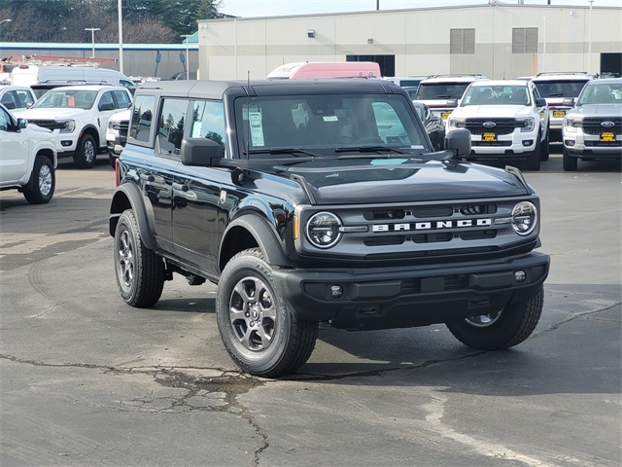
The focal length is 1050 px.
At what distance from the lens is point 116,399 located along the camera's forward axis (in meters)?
6.24

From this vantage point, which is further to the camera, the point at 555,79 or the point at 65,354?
the point at 555,79

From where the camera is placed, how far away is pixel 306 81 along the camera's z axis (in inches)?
312

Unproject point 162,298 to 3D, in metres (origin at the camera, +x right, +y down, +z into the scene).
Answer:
(-1.33, 0.58, 9.45)

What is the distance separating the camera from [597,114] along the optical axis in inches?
832

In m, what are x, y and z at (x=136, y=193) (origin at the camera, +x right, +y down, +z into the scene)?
(-1.45, -0.33, 8.71)

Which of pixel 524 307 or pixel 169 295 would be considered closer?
pixel 524 307

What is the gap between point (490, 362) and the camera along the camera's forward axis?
707cm

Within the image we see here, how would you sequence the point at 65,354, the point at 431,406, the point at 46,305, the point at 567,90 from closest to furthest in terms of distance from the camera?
the point at 431,406
the point at 65,354
the point at 46,305
the point at 567,90

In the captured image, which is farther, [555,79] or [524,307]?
[555,79]

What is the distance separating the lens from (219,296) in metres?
6.82

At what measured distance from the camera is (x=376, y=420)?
5773 millimetres

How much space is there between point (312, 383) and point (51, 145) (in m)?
11.9

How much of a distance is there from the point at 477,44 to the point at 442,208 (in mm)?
52964

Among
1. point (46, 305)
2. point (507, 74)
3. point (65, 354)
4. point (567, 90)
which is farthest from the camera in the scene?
point (507, 74)

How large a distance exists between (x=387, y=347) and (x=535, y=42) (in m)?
52.1

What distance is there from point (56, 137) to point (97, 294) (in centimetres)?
1426

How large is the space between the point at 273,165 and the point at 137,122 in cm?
232

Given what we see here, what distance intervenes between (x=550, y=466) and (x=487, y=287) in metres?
1.58

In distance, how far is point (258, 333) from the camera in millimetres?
6645

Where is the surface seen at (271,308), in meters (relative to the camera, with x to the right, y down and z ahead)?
(-0.24, 0.47, 6.53)

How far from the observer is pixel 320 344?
755 cm

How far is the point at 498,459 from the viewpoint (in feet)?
16.8
